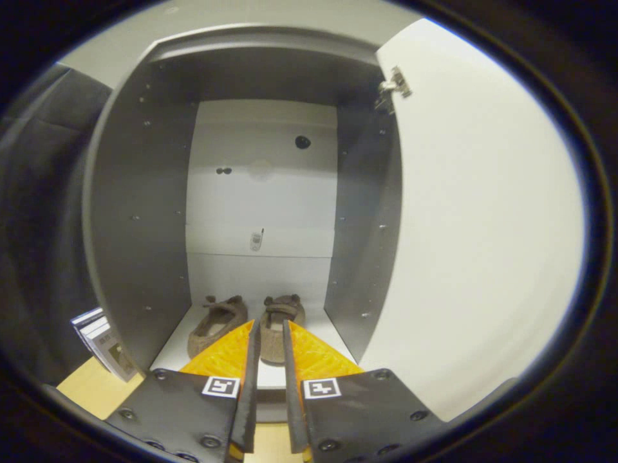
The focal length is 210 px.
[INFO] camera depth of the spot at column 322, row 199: 483 millimeters.
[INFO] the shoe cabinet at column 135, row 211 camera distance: 227 millimeters.
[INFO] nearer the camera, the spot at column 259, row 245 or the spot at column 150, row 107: The spot at column 150, row 107.
